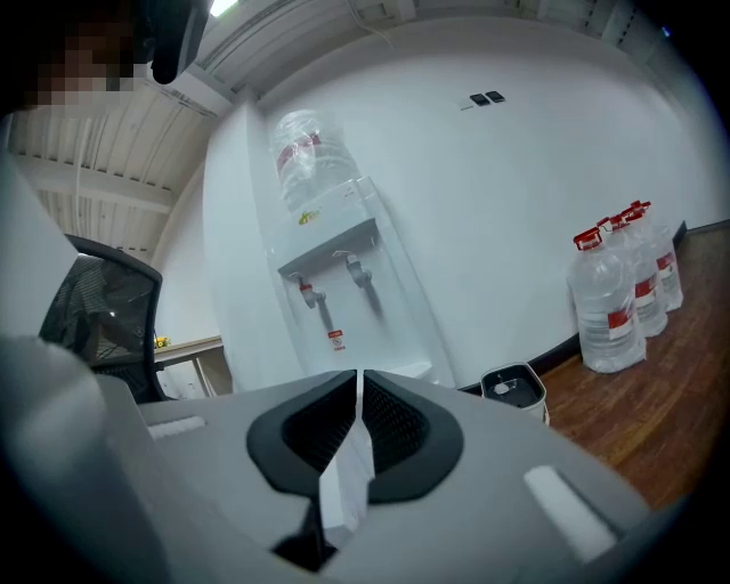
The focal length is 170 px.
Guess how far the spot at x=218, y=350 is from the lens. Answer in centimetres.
About 113.2 cm.

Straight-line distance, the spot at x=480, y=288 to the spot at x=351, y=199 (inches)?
About 22.9 in.

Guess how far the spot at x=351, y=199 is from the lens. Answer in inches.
About 12.1 in.

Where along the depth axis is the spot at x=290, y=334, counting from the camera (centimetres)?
About 35.6 cm.

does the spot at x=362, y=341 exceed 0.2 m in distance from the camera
Yes.

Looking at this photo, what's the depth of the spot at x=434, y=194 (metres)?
About 0.644 m.

